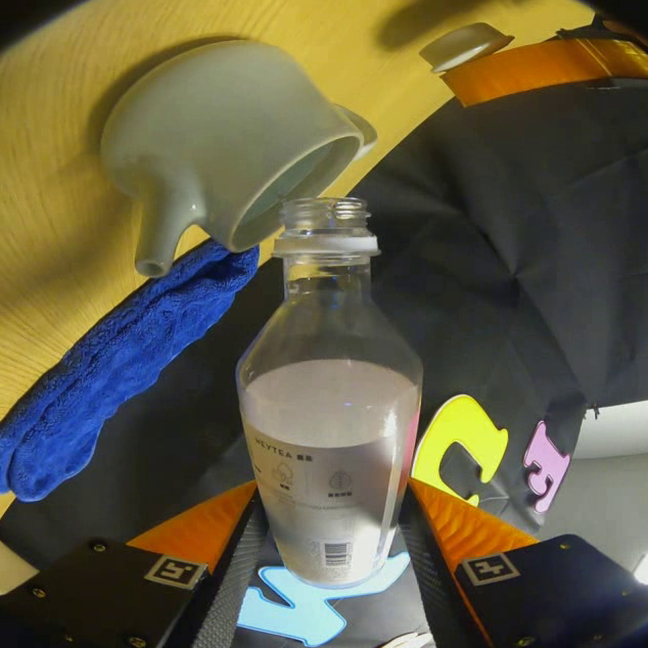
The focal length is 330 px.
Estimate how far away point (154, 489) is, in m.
0.40
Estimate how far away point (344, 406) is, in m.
0.08
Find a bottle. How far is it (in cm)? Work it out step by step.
Pixel: (330, 369)
Opposite edges: (238, 392), (419, 392)
Size in the image = 419 - 238 = 181 px
Physical size ≈ 4.9 cm
Distance = focal length * physical size / size in the image = 330 * 4.9 / 181 = 8.9 cm
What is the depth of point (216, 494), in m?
0.43
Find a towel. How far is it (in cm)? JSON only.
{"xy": [94, 374], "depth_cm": 22.6}
